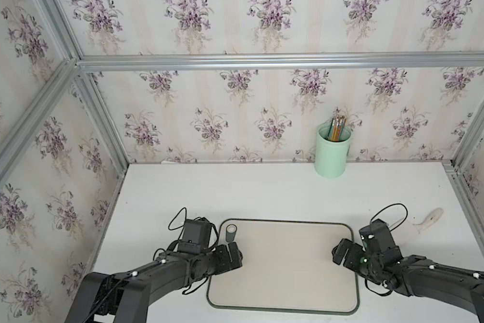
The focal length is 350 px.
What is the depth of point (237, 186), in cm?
127.0
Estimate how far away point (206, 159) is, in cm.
125.2
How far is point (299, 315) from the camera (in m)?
0.89
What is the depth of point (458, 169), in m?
1.28
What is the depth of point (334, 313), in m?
0.88
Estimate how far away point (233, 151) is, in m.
1.24
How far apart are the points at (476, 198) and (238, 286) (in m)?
0.86
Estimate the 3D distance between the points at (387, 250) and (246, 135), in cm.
64.8
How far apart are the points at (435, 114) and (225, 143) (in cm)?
70.3
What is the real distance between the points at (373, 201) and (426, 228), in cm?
17.6
